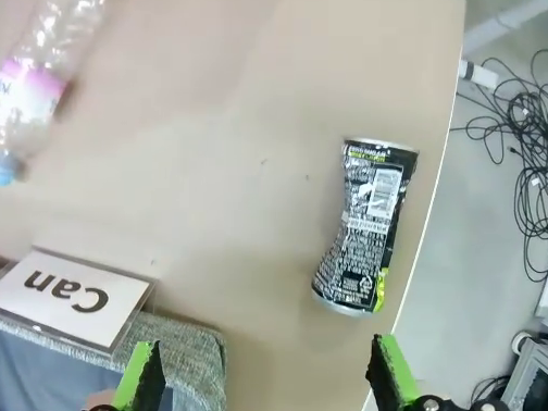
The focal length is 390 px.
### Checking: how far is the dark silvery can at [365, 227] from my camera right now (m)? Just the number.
0.245

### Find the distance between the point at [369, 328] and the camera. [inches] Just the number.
11.4

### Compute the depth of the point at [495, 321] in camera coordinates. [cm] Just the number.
119.4

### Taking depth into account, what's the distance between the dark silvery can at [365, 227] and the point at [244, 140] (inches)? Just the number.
4.2

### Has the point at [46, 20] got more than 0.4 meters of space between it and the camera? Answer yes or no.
No

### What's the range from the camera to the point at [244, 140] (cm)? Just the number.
27.8

